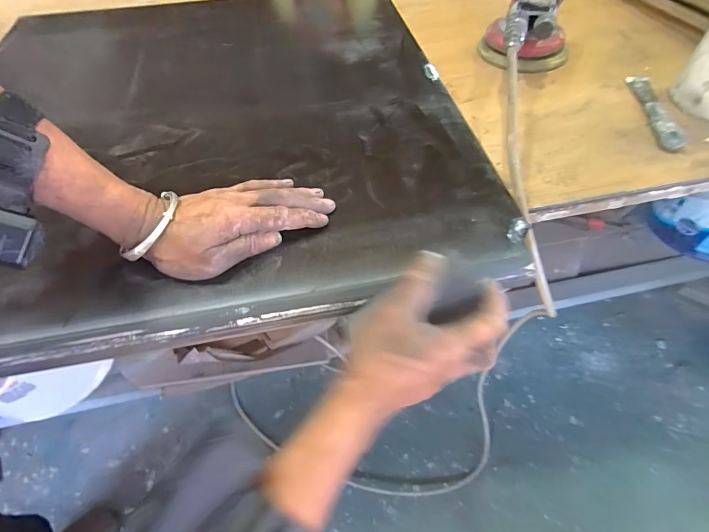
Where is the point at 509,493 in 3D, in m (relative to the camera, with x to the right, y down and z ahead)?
(0.359, 0.526, 0.853)

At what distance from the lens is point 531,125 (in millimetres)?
413

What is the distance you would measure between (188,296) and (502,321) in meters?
0.23

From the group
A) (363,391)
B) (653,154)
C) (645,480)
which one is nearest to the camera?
(363,391)

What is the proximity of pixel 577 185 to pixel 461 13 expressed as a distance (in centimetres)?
39.2

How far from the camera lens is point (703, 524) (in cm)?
77.7

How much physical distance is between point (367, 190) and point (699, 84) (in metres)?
0.38

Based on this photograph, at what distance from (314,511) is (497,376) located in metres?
0.90

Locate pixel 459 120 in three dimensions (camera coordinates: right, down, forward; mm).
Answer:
(114, -158, 400)

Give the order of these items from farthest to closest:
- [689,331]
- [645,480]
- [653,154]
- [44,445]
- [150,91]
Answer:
[689,331]
[44,445]
[645,480]
[150,91]
[653,154]

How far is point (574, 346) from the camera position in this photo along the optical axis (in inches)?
41.62

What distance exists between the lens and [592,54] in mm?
495

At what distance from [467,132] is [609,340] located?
3.223ft

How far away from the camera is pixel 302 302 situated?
0.28 m

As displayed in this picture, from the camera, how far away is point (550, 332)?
108.1cm

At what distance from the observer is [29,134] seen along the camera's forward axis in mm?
221

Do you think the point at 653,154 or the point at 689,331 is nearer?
the point at 653,154

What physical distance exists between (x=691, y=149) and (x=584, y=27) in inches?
11.42

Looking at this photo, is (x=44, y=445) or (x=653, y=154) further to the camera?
(x=44, y=445)

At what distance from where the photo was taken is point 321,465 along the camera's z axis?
0.688 ft

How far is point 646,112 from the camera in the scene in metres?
0.41

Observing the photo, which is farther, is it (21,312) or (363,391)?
(21,312)

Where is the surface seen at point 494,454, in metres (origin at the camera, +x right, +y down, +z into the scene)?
(0.343, 0.461, 0.899)
